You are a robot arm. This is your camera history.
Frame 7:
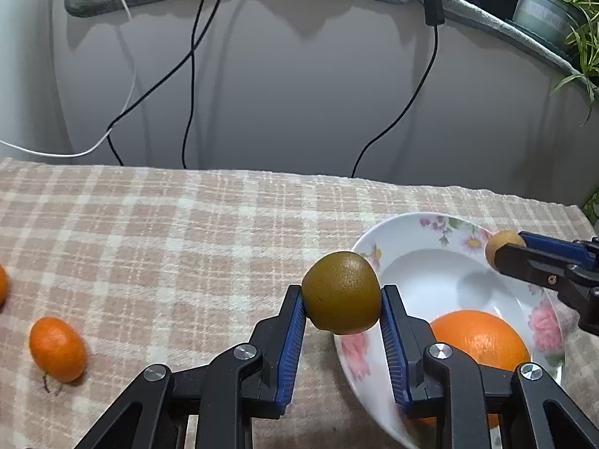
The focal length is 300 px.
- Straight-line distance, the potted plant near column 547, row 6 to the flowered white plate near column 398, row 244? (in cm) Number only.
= 51.5
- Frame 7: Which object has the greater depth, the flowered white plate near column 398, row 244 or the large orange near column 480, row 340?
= flowered white plate
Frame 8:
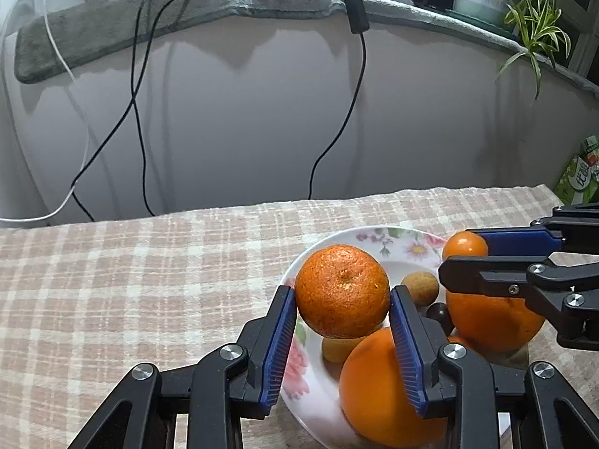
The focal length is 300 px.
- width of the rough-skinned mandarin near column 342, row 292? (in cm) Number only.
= 3.6
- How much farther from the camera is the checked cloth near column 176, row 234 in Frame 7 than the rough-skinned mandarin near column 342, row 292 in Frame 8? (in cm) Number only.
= 8.4
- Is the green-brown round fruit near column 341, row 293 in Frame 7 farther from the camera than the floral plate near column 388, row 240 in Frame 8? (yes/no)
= No.
